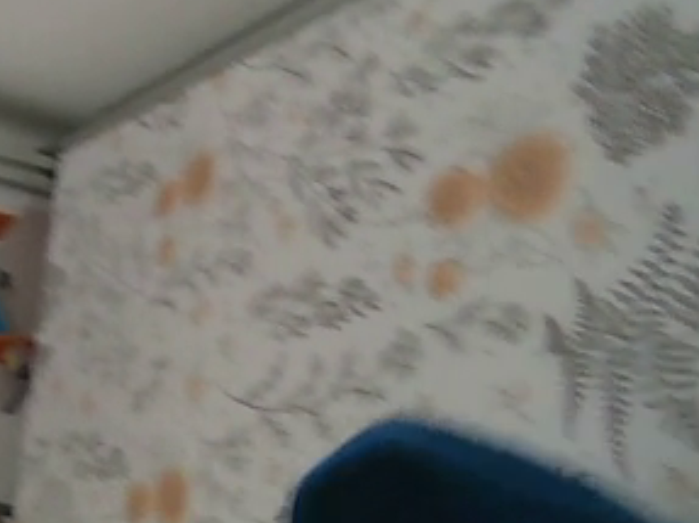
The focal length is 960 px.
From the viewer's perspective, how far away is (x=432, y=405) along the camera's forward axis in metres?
0.430

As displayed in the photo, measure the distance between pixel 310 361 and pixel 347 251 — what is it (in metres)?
0.059

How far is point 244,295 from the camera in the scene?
55.2cm

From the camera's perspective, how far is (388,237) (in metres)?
0.472

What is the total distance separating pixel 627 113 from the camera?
38.7cm

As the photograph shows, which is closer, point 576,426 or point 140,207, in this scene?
point 576,426

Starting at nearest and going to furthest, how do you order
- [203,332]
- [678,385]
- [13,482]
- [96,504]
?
[678,385] → [203,332] → [96,504] → [13,482]

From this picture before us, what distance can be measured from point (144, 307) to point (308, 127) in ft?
0.598

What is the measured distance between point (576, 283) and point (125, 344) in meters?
0.356

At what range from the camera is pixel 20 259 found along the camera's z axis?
0.842 metres

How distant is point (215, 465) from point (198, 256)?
0.443 ft

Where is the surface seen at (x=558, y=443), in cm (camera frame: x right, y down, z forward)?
(7.8, 6.9, 37.8)

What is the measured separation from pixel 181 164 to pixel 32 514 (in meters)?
0.293

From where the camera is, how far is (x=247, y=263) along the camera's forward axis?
55.7 cm

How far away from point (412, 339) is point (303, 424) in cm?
8.2

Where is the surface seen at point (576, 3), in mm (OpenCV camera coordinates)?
(93, -108, 417)

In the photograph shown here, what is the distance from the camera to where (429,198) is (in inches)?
17.98

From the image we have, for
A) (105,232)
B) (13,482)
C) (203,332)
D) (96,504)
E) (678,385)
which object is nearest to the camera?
(678,385)

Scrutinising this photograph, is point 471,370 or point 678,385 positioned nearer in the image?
point 678,385

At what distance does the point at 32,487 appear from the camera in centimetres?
71.0

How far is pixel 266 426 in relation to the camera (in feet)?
1.681

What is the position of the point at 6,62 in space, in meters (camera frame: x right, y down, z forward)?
(-0.272, -0.159, 0.731)

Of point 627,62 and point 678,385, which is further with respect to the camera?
point 627,62
